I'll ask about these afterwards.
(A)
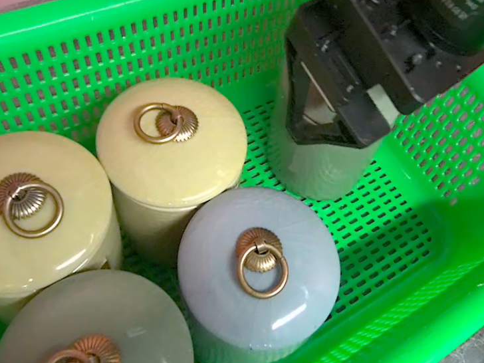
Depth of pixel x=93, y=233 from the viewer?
Roughly 21.7 centimeters
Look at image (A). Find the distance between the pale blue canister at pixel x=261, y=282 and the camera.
Roughly 20.9 centimeters
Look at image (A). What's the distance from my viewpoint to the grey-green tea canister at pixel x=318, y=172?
Roughly 31.4 centimeters
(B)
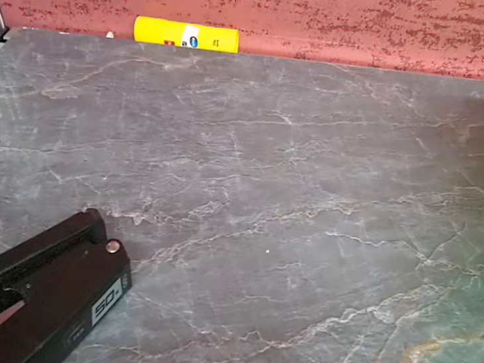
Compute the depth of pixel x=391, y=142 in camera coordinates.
Roughly 33.1 centimeters
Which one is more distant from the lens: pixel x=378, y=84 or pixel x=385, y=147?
Pixel x=378, y=84
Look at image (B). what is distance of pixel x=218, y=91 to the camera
Roughly 36.9 centimeters
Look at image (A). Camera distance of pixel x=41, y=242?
Roughly 20.7 centimeters
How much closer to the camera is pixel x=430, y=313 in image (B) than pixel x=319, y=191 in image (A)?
10.6 centimeters
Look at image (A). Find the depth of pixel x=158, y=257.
Roughly 28.0 centimeters
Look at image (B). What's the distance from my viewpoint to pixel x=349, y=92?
Roughly 37.8 centimeters
